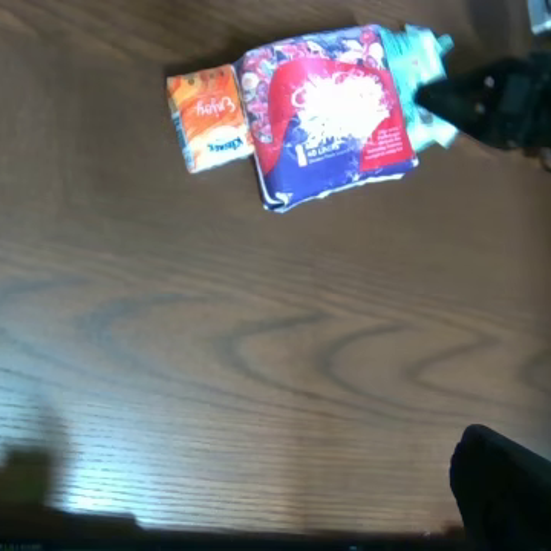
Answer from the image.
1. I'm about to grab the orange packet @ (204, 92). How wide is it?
Close to 5.4 cm.
